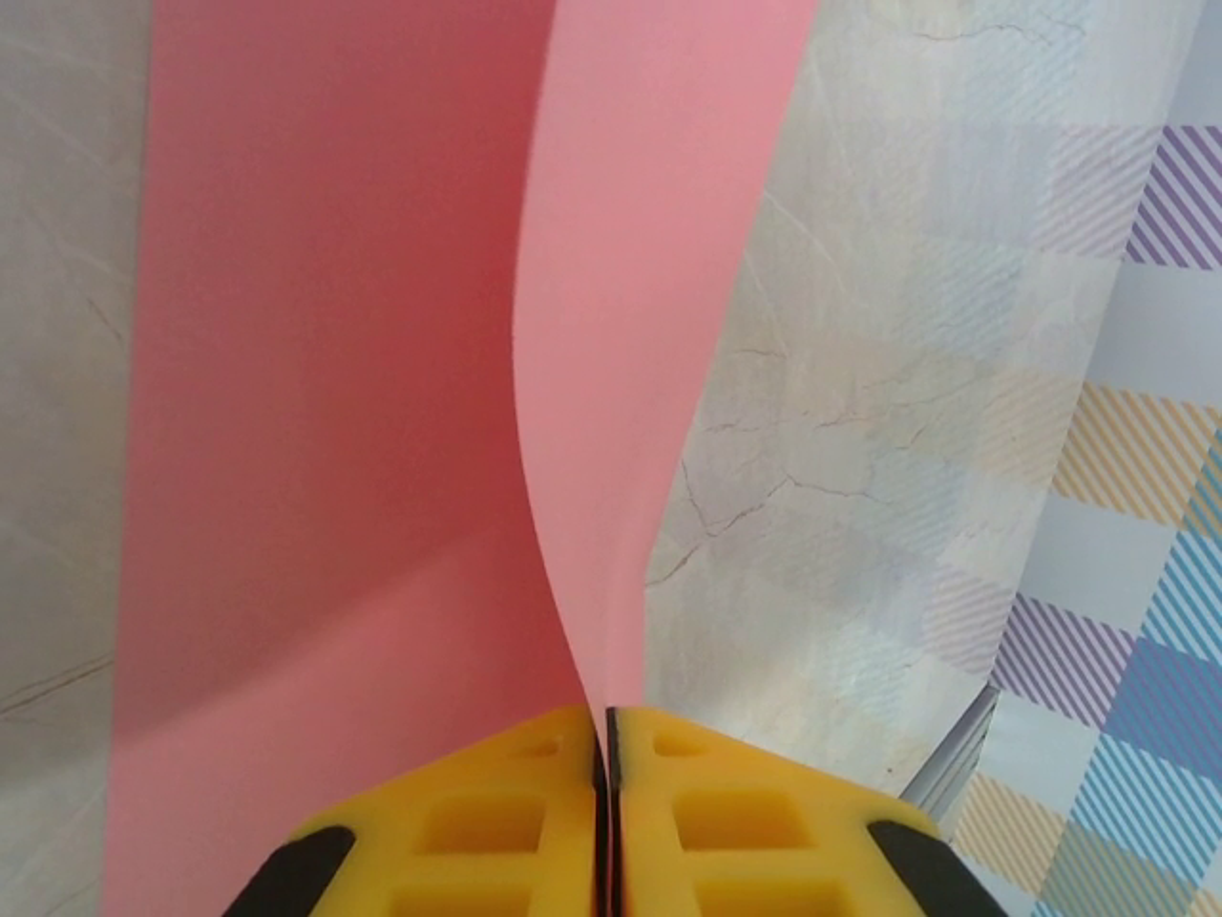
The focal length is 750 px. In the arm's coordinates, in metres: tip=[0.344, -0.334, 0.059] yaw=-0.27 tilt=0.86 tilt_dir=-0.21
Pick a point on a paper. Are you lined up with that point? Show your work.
Paper: at (344, 383)
Where the gripper would land, going straight down: (423, 630)
Offset right in the image ≈ -0.007 m
Offset up in the image ≈ 0.042 m
Image right, in the arm's axes = (cos(yaw), sin(yaw)) = (cos(-0.27), sin(-0.27)) = (0.964, -0.267)
Image up, in the arm's axes = (-sin(yaw), cos(yaw)) = (0.267, 0.964)
Move = offset right × image right + offset up × image up = -0.007 × (0.964, -0.267) + 0.042 × (0.267, 0.964) = (0.004, 0.042) m
New position = tip + move = (0.344, -0.334) + (0.004, 0.042) = (0.348, -0.292) m
Length of the move = √(0.004² + 0.042²) = 0.042 m
Lined up (within 0.02 m)? 0.042 ≥ 0.02, so no
